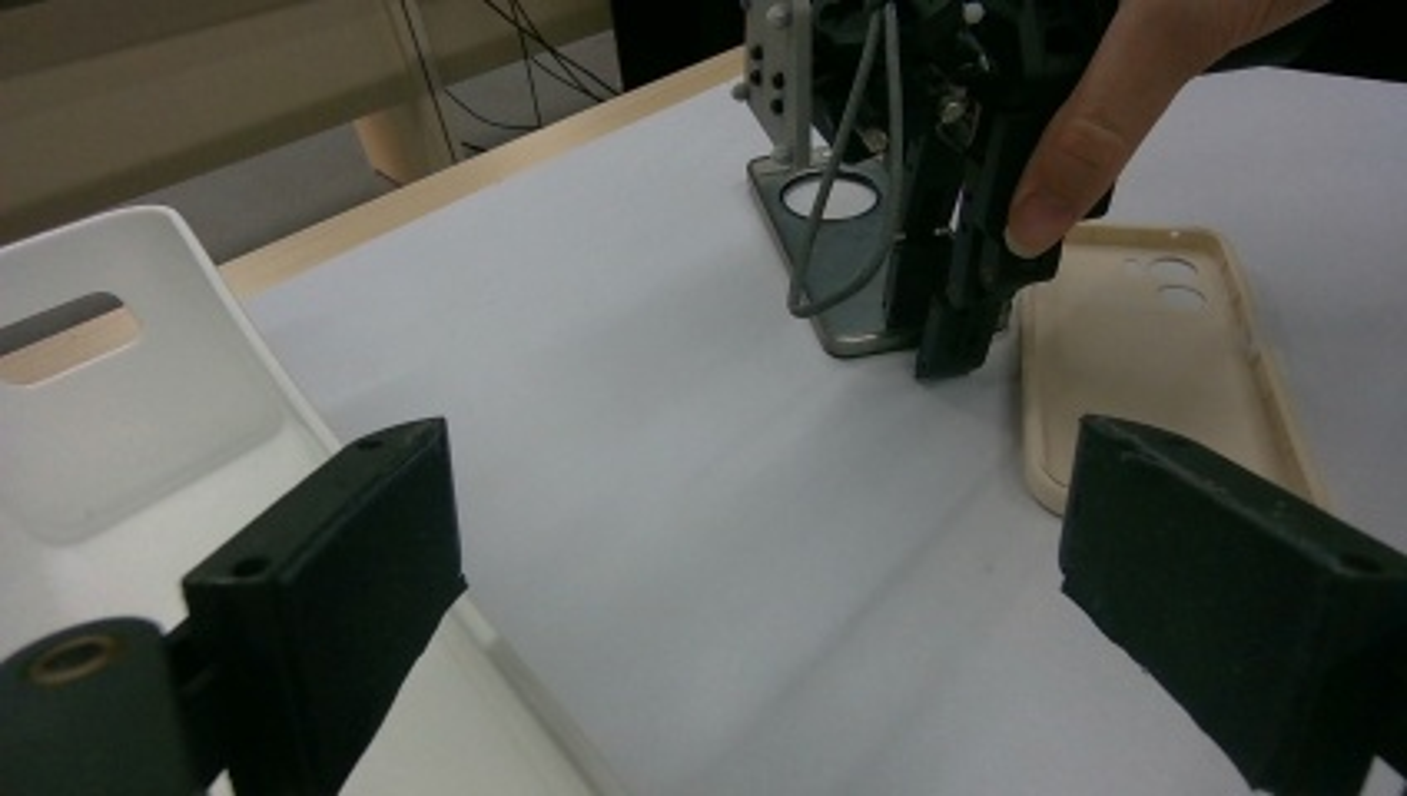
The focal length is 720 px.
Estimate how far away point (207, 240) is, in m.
1.92
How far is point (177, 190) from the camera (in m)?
2.14
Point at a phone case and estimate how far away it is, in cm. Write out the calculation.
Location: (1146, 356)
Edges: (1019, 369), (1268, 363)
Size in pixels = √((1268 - 1019)² + (369 - 363)²) = 249 px
Physical size ≈ 9.0 cm
Depth = focal length · physical size / size in pixels = 720 · 9.0 / 249 = 26.0 cm
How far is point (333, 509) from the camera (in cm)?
7.0
